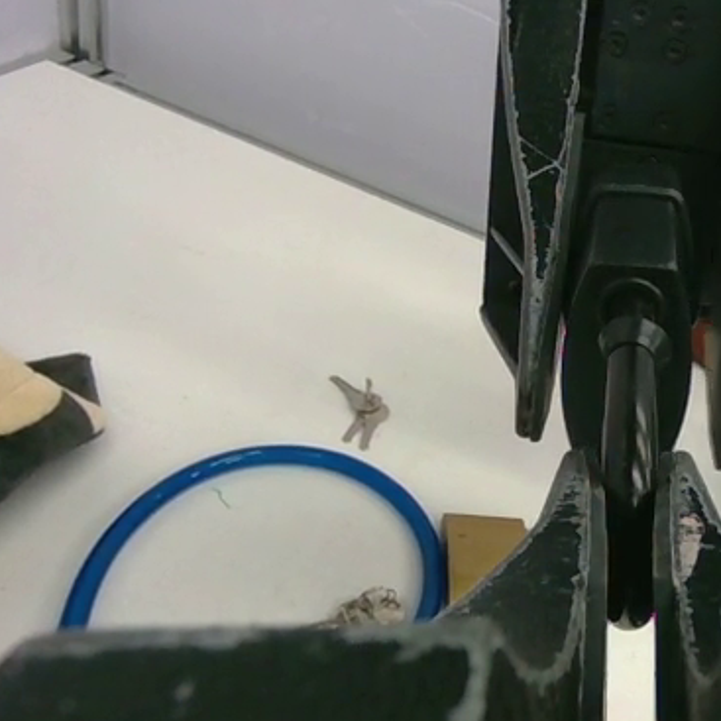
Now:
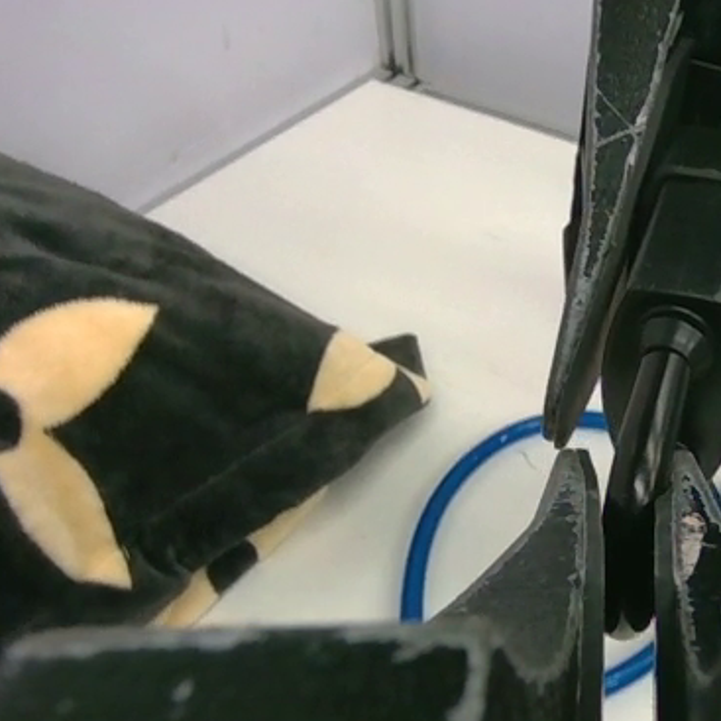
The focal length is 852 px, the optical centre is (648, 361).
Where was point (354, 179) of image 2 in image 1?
[16, 172]
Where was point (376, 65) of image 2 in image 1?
[52, 45]
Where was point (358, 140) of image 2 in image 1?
[24, 127]
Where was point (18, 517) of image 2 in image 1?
out of view
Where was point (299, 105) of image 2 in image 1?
out of view
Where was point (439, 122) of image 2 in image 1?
[131, 120]
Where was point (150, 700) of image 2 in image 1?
on the gripper
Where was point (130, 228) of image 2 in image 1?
out of view
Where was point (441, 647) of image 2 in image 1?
on the gripper
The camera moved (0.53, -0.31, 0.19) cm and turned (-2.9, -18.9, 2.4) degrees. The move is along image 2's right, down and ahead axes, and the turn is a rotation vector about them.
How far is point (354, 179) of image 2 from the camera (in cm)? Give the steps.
In image 1: (16, 172)
Lens distortion: too large to triangulate
Depth ≈ 74.1 cm
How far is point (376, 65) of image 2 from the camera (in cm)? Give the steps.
In image 1: (52, 45)
Lens distortion: too large to triangulate
Depth ≈ 92.8 cm
